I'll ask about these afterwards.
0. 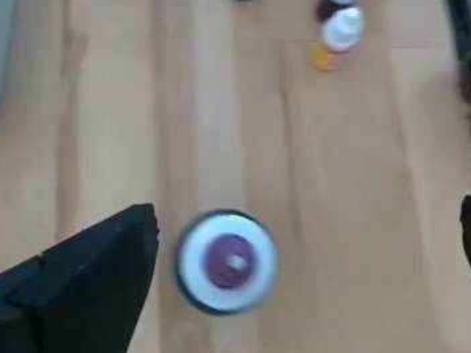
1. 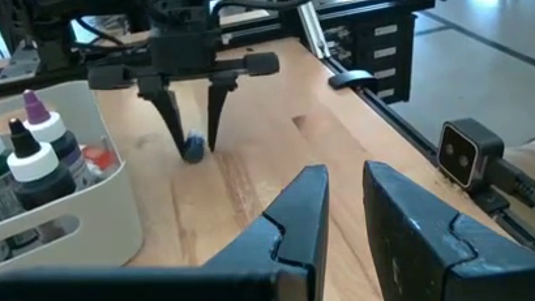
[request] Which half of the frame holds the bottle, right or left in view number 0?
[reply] right
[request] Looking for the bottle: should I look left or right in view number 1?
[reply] left
